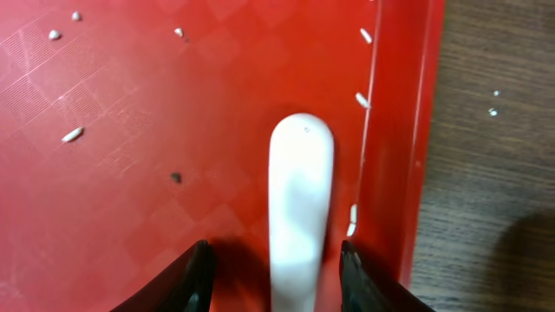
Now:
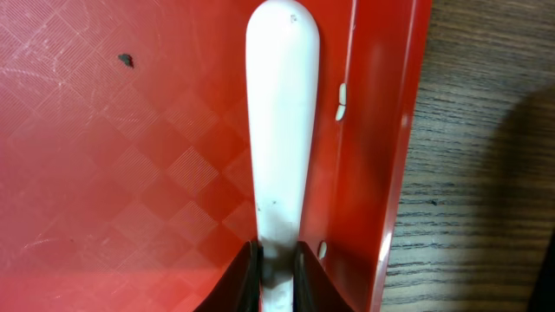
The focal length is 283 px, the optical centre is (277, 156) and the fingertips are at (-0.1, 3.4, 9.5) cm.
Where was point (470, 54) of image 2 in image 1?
[463, 182]
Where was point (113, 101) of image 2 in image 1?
[160, 210]
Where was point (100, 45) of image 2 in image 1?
[159, 165]
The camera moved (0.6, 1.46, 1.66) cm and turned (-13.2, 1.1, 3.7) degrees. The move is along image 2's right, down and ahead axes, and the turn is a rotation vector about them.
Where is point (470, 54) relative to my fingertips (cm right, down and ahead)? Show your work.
Same point in image 1: (463, 182)
Lens distortion: small
Corrected for the turn = (463, 182) rotated by (13.2, -1.1, -3.7) degrees = (456, 105)
Shift in y = 105 − 54 = 51 px
Pixels from centre = 105 − 156 = -51 px
Depth = (focal length × move down − pixels from centre × move ahead) ÷ shift = (283 × 1.46 − (-51) × 1.66) ÷ 51 = (413.18 − (-84.66)) ÷ 51 = 497.84 ÷ 51 = 9.8 cm
Right of the camera ≈ 6.8 cm
Down from the camera ≈ -3.6 cm
From the fingertips = (right, down, depth) − fingertips = (6.8, -3.6, 9.8) − (-0.1, 3.4, 9.5) = (6.9, -7.0, 0.3) cm
Between the fingers? no
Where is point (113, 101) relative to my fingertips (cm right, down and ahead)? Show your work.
Same point in image 1: (160, 210)
Lens distortion: small
Corrected for the turn = (160, 210) rotated by (13.2, -1.1, -3.7) degrees = (158, 152)
Shift in y = 152 − 101 = 51 px
Pixels from centre = 152 − 156 = -4 px
Depth = (focal length × move down − pixels from centre × move ahead) ÷ shift = (283 × 1.46 − (-4) × 1.66) ÷ 51 = (413.18 − (-6.64)) ÷ 51 = 419.82 ÷ 51 = 8.2 cm
Right of the camera = (x − centre x) × depth ÷ focal length = (113 − 277) × 8.2 ÷ 283 = -4.8 cm
Down from the camera = (y − centre y) × depth ÷ focal length = (101 − 156) × 8.2 ÷ 283 = -1.6 cm
From the fingertips = (right, down, depth) − fingertips = (-4.8, -1.6, 8.2) − (-0.1, 3.4, 9.5) = (-4.7, -5.0, -1.3) cm
Between the fingers? no
